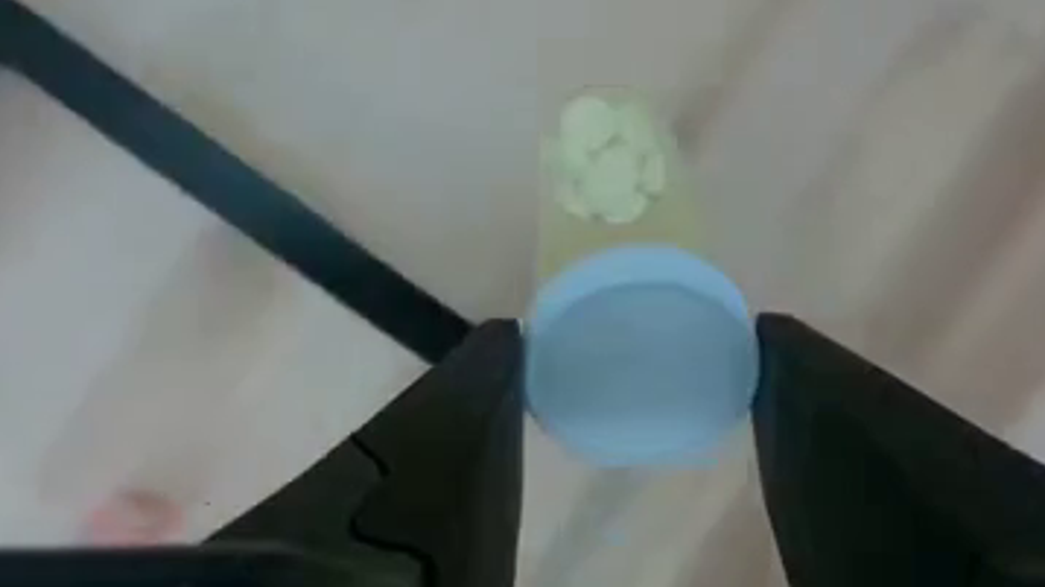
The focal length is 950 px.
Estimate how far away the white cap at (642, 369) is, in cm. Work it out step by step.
Real size ≈ 2.4 cm
Endpoints: (642, 246), (642, 462)
Size in pixels = 462 - 246 = 216 px
Distance from the camera = focal length * real size / size in pixels = 950 * 2.4 / 216 = 10.6 cm
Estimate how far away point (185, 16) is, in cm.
20.5
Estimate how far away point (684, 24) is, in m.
0.265
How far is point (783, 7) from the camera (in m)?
0.362
